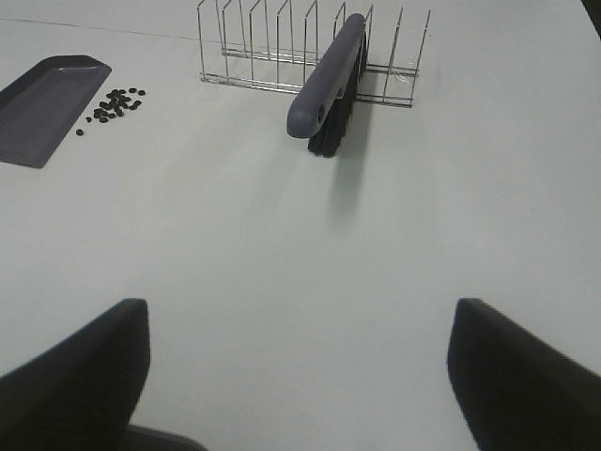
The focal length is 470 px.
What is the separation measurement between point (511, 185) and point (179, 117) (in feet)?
1.336

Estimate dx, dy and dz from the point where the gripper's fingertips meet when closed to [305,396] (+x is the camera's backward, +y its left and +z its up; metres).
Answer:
(-0.239, -0.003, -0.112)

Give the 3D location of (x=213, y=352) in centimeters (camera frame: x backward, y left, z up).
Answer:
(-38.2, 7.1, -11.7)

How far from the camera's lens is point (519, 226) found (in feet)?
1.575

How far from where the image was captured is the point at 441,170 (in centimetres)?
54.0

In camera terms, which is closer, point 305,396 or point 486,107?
point 305,396

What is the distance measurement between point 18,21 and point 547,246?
0.848 meters

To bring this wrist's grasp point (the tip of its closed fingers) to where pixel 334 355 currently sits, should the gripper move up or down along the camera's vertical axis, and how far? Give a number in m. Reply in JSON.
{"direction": "down", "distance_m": 0.088}

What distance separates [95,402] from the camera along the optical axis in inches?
3.54

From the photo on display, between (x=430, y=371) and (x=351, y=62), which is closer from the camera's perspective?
(x=430, y=371)

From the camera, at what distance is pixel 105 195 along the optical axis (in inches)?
19.88

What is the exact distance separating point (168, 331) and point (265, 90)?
378 mm

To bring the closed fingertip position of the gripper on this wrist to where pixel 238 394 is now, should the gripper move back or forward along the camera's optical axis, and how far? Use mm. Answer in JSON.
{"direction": "forward", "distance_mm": 240}

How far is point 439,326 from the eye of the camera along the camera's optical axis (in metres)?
0.401

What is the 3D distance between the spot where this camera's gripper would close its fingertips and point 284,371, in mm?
271

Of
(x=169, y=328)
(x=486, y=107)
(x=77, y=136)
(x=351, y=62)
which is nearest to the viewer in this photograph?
(x=169, y=328)

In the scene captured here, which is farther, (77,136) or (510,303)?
(77,136)

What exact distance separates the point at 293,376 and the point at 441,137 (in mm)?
354

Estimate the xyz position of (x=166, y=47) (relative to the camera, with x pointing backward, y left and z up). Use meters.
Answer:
(-0.731, 0.208, 0.249)

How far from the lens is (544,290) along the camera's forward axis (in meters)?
0.427

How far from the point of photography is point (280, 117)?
23.97 inches

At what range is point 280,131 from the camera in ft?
1.934

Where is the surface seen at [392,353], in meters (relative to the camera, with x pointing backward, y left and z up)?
(-0.384, -0.075, -0.118)

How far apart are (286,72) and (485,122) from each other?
11.20 inches

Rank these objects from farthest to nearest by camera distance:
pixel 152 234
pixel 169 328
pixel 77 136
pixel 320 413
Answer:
pixel 77 136, pixel 152 234, pixel 169 328, pixel 320 413

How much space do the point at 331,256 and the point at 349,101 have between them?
0.743ft

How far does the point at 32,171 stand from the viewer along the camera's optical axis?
20.85 inches
